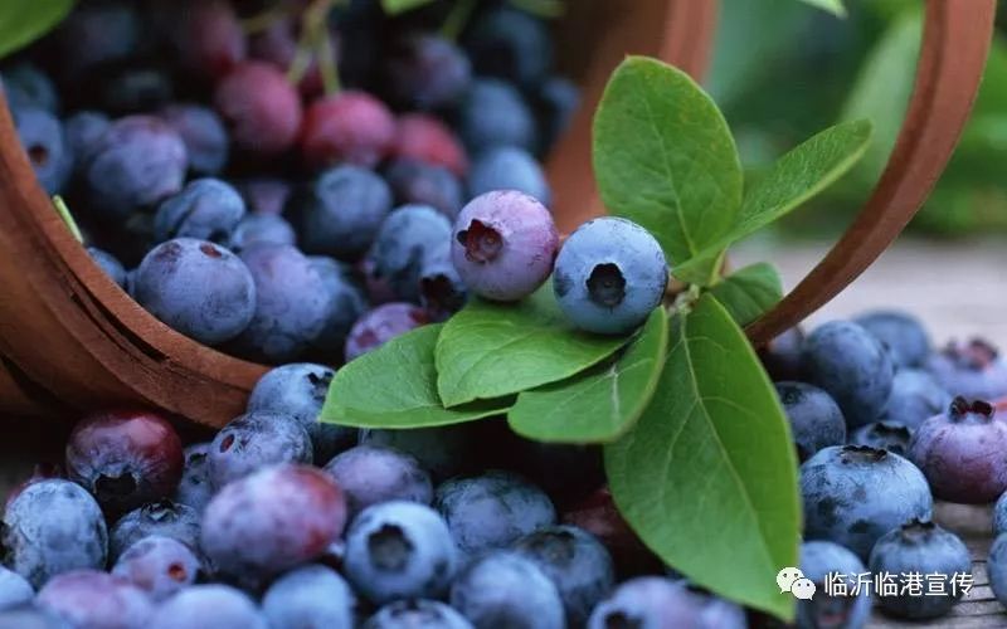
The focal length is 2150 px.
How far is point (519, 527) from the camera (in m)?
0.26
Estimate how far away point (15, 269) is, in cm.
25.2
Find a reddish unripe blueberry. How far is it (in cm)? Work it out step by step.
Position in the image: (272, 521)
Edges: (203, 549), (343, 495)
Size in the image = √((343 − 203)² + (549 − 495)²) = 150 px
Physical size ≈ 1.6 cm
Depth = focal length × physical size / size in the image = 2150 × 1.6 / 150 = 22.9 cm
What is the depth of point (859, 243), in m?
0.26
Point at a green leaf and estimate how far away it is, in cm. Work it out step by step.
Position in the image: (714, 467)
Edges: (699, 301), (736, 600)
Size in the image = √((736 − 699)² + (600 − 301)²) = 301 px
Physical size ≈ 3.4 cm
Depth = focal length × physical size / size in the image = 2150 × 3.4 / 301 = 24.3 cm
